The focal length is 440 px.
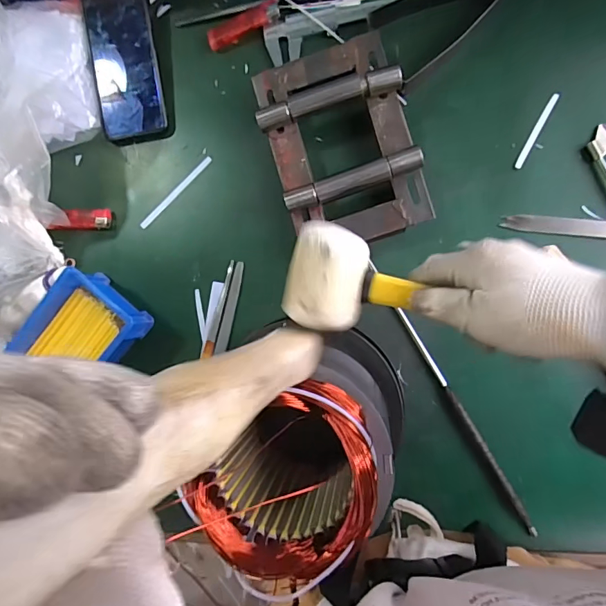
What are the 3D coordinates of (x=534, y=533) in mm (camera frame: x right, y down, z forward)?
(227, 227, 428)

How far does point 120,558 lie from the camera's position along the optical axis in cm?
10.3

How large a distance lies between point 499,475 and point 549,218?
0.855 feet

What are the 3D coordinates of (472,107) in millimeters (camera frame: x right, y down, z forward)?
(169, -195, 435)

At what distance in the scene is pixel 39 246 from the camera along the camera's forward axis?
495 millimetres

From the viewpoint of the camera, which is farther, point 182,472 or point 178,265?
point 178,265

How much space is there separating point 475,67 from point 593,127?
0.13 m

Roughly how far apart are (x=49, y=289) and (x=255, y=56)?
1.109 ft

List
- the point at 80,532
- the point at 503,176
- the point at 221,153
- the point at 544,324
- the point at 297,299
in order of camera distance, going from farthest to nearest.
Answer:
the point at 221,153 → the point at 503,176 → the point at 297,299 → the point at 544,324 → the point at 80,532

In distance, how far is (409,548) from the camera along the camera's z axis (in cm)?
35.0

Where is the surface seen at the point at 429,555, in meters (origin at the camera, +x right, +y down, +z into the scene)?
(0.099, 0.197, 0.340)

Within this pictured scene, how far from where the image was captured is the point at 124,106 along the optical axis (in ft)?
1.63

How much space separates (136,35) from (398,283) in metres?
0.43

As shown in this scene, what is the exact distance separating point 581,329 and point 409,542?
23.7cm

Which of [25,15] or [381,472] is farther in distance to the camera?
[25,15]

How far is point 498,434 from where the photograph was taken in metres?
0.45

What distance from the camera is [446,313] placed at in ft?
0.86

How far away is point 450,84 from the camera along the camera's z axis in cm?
43.6

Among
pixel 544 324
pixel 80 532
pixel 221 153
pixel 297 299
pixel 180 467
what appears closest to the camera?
pixel 80 532

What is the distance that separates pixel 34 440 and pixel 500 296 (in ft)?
0.73

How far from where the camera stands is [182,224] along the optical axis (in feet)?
1.63

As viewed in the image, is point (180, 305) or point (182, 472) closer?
point (182, 472)

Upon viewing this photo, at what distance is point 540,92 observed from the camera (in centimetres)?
43.1
